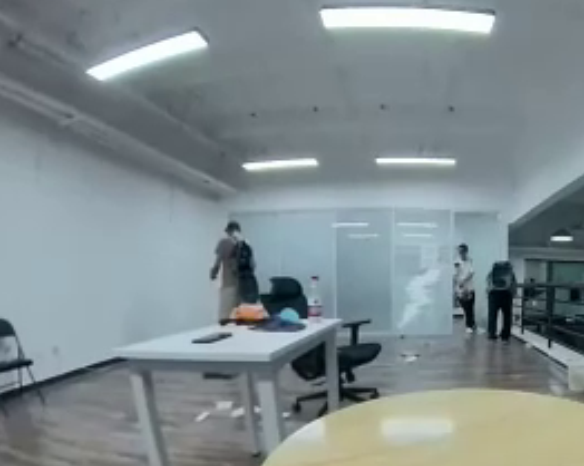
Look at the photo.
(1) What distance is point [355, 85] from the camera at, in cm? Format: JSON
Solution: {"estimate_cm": 489.0}
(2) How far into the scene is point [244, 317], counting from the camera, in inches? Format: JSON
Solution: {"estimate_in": 69.0}
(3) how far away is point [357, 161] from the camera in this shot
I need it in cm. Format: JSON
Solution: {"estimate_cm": 619.8}
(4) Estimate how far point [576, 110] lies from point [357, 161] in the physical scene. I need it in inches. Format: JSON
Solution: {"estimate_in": 148.9}
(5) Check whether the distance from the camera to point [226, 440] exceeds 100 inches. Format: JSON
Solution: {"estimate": false}
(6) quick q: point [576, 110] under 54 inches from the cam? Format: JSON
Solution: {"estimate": false}
